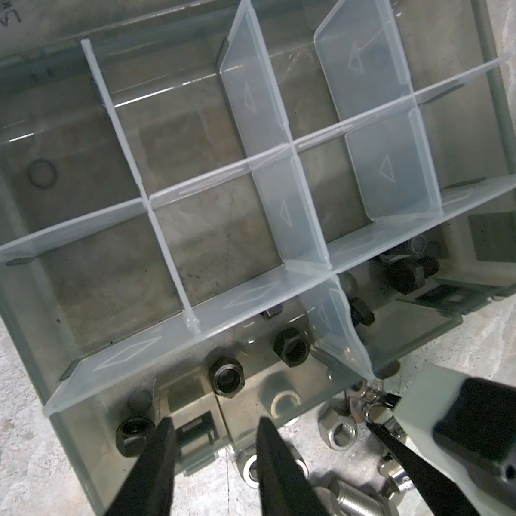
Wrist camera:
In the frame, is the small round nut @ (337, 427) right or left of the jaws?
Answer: right
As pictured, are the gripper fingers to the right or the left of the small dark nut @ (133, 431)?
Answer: right
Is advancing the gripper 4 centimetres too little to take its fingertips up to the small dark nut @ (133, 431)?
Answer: Yes.
